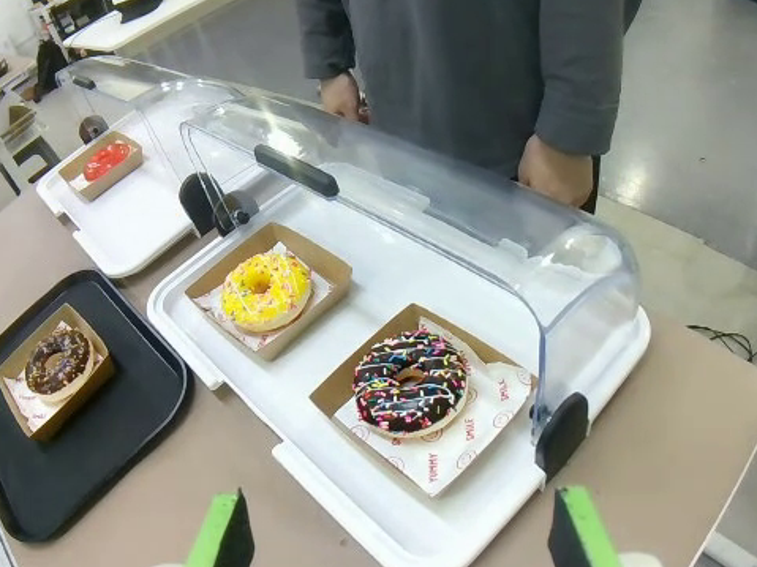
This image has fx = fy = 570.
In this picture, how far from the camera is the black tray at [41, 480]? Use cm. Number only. 51.3
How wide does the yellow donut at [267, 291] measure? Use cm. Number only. 9.1
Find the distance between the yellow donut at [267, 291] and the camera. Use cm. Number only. 56.7
